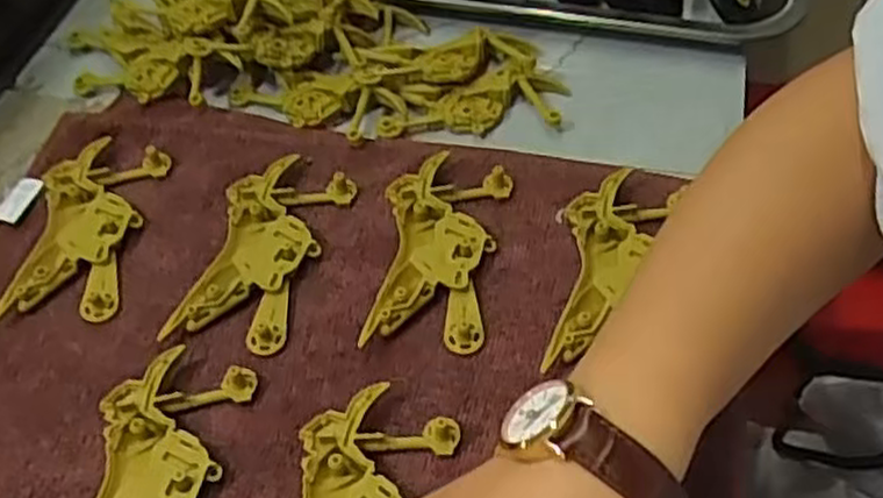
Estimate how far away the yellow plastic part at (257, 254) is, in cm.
38.1
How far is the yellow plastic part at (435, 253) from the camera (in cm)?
37.9
